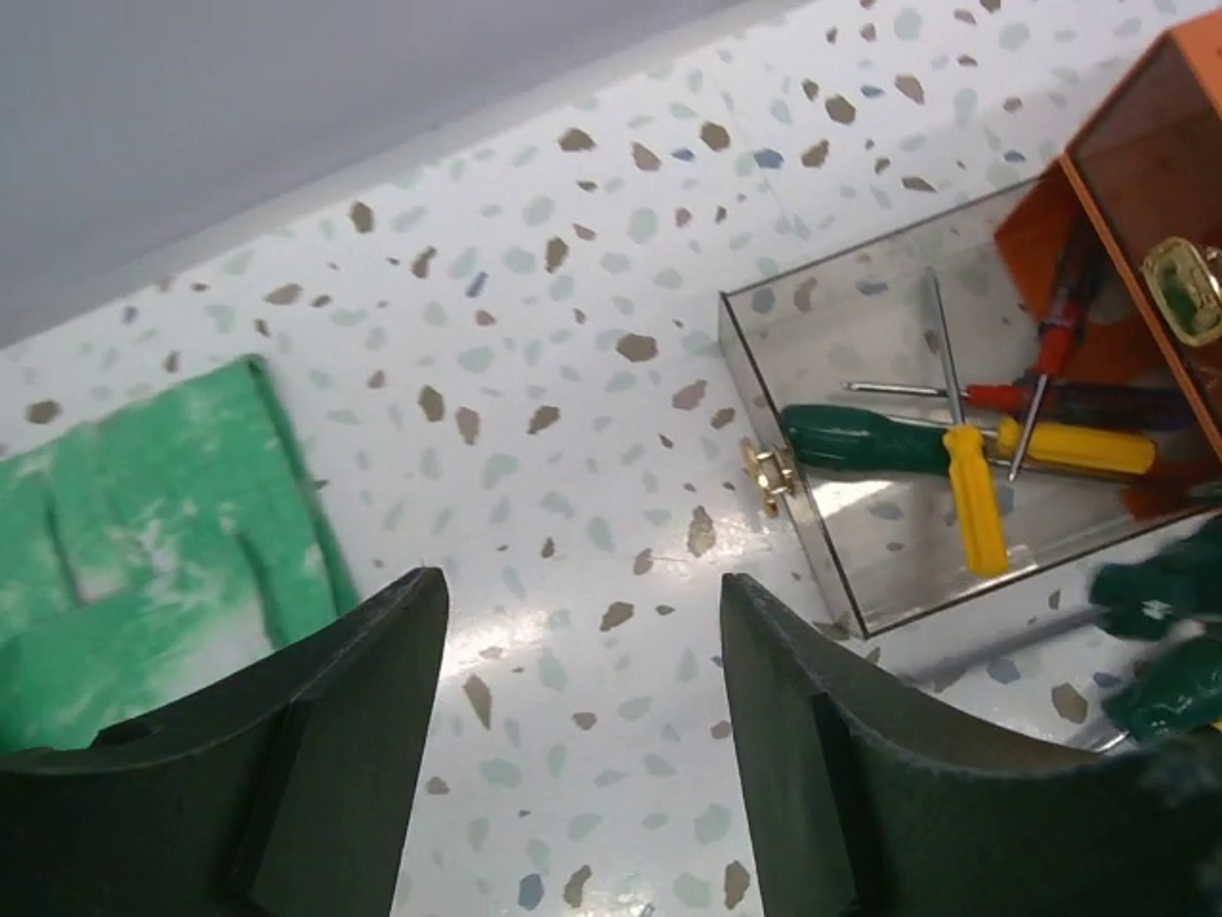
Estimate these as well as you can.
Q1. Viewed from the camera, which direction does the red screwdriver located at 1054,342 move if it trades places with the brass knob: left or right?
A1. left

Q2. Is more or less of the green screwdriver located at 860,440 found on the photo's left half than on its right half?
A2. less

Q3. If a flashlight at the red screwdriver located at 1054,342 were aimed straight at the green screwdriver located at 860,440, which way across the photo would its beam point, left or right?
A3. left

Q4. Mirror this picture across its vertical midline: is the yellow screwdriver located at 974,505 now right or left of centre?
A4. left

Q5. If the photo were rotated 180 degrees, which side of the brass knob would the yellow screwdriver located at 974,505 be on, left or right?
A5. left

